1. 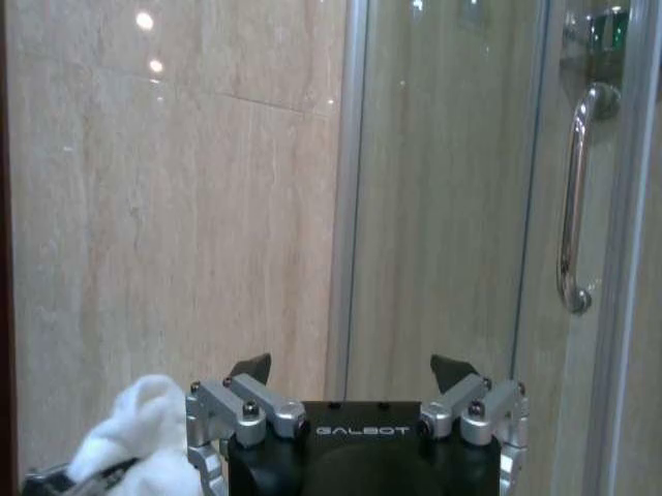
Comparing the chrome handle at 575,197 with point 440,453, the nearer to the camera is point 440,453.
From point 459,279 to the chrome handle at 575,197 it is 15 cm.
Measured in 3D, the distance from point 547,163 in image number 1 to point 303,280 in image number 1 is 43 cm.
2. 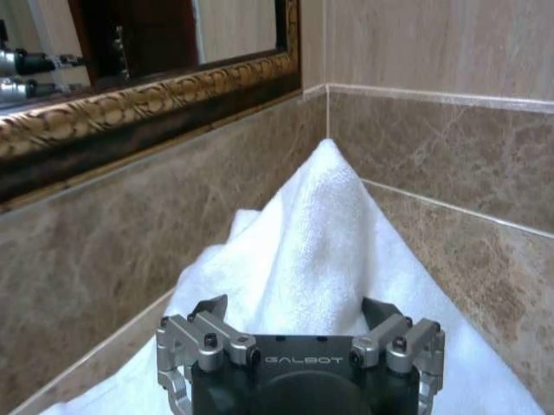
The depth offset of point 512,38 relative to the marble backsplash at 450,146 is -6 cm.
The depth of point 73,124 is 19 cm.
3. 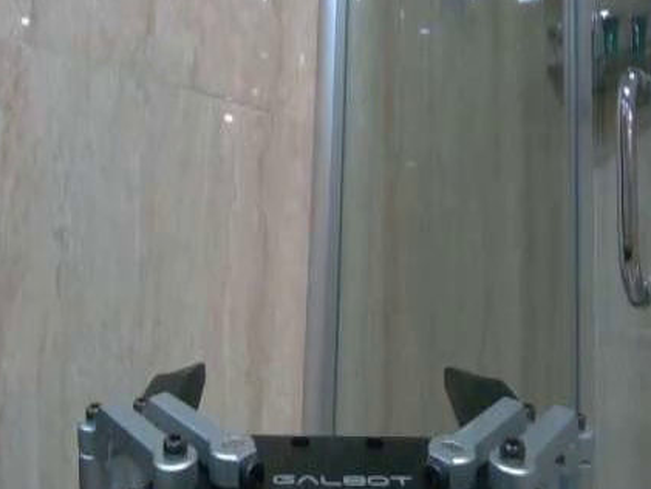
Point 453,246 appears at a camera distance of 58 cm.
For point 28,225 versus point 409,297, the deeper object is point 409,297.
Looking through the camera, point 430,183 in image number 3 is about 62 cm away.
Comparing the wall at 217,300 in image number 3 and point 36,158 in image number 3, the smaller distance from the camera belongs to point 36,158 in image number 3.
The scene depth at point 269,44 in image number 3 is 72 cm.
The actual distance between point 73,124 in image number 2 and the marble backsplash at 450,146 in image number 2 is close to 42 cm.
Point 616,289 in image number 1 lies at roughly 30 cm from the camera.
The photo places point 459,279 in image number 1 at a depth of 42 cm.
